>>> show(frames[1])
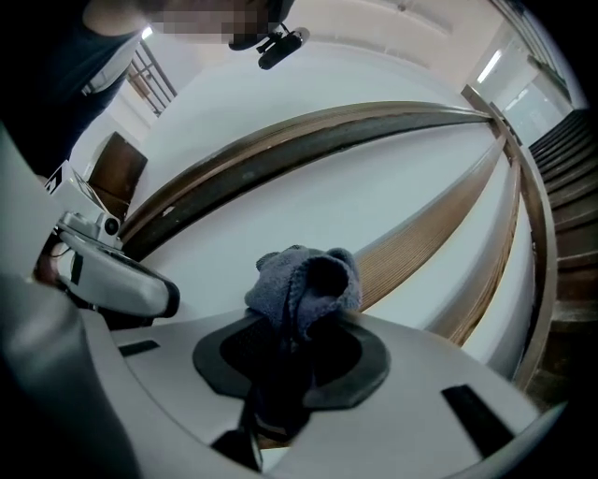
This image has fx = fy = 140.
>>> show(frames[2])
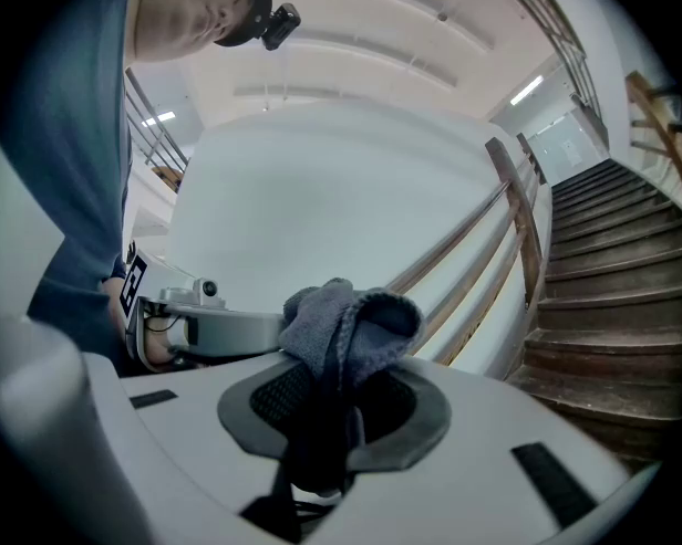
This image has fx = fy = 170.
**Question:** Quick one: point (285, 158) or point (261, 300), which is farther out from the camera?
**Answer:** My answer is point (285, 158).

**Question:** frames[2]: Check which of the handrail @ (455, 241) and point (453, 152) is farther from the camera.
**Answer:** Point (453, 152) is deeper.

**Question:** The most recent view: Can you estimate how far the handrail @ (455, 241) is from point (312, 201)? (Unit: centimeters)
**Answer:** My estimate is 58 cm.

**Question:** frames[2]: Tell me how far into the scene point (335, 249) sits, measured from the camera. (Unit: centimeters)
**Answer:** Somewhere near 56 cm.

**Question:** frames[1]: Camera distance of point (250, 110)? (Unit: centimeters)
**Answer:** I'd say 29 cm.

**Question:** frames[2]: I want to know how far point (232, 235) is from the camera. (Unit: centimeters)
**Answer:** Its depth is about 49 cm.

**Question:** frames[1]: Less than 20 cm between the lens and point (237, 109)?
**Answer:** No

